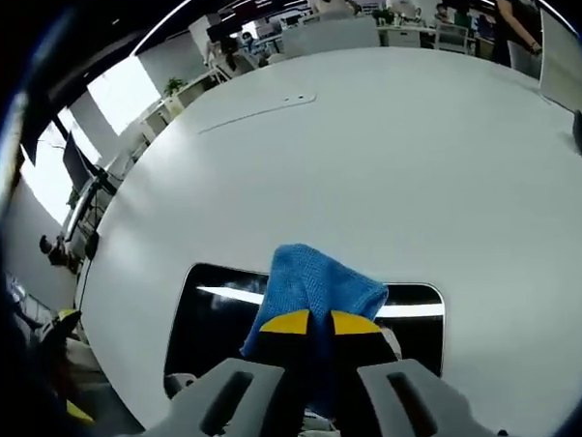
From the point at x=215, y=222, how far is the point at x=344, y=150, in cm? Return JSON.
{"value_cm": 17.5}
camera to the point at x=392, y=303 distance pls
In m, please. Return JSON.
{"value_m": 0.115}
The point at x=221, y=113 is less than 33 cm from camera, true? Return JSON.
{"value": false}
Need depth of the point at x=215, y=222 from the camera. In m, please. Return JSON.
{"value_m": 0.230}
